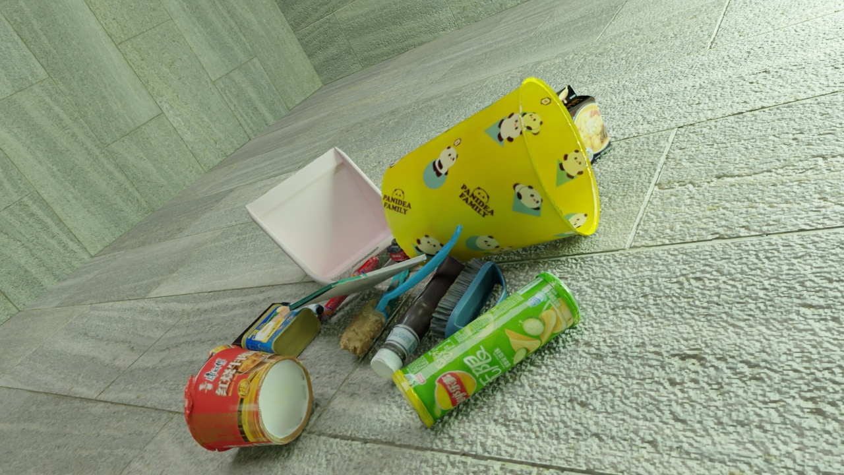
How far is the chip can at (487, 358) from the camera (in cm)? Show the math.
Edges: (406, 401), (568, 289)
Real size across the line of sight: about 22.3 cm
Apparent size = sqrt((568 - 406)^2 + (401 - 289)^2) = 197 px
Focal length: about 610 px
Distance from the camera = focal length * real size / apparent size = 610 * 22.3 / 197 = 69.1 cm
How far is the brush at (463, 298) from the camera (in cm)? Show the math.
Edges: (429, 327), (504, 276)
Real size across the line of sight: about 11.8 cm
Apparent size = sqrt((504 - 429)^2 + (327 - 276)^2) = 91 px
Distance from the camera = focal length * real size / apparent size = 610 * 11.8 / 91 = 79.1 cm
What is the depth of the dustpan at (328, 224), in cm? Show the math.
Edges: (283, 251), (375, 185)
Real size across the line of sight: about 20.8 cm
Apparent size = sqrt((375 - 283)^2 + (251 - 185)^2) = 113 px
Distance from the camera = focal length * real size / apparent size = 610 * 20.8 / 113 = 112.3 cm
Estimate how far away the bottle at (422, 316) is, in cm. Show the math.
Edges: (460, 261), (376, 373)
Real size across the line of sight: about 18.8 cm
Apparent size = sqrt((460 - 376)^2 + (373 - 261)^2) = 140 px
Distance from the camera = focal length * real size / apparent size = 610 * 18.8 / 140 = 81.9 cm
